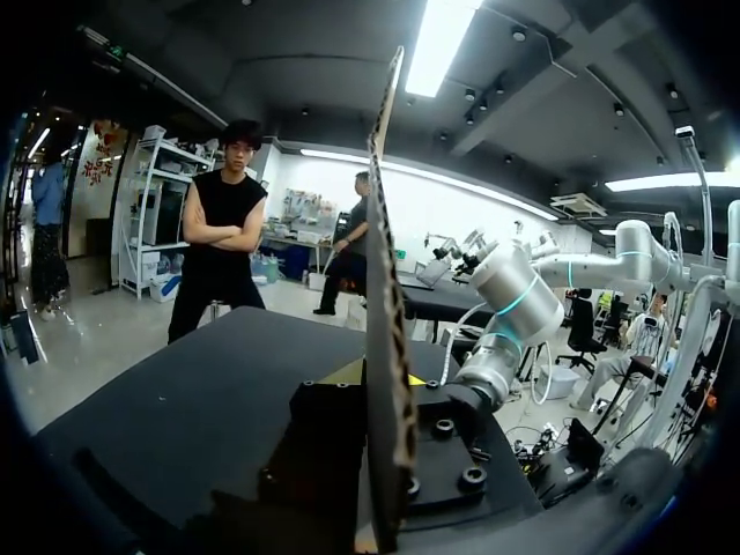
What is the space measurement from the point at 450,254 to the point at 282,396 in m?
2.041

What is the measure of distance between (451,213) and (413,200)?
0.861m

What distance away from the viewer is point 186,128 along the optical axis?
291.5cm

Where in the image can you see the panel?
[387, 290]

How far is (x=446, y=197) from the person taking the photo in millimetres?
4841

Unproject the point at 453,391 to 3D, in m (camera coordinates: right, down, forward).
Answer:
(0.103, 0.152, 0.270)

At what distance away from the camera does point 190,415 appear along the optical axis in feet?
0.766

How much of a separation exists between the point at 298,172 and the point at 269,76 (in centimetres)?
225.3

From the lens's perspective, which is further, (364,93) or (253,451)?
(364,93)

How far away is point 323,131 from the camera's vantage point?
419.0 cm

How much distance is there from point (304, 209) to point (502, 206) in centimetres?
438.0

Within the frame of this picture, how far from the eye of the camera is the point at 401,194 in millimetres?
4792

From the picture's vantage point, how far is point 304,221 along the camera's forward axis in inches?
186.23

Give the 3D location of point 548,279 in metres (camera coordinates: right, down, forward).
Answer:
(0.498, 0.022, 0.559)

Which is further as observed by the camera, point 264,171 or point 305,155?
point 305,155

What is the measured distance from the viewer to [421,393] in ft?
0.249

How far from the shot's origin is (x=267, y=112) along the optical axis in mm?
3920
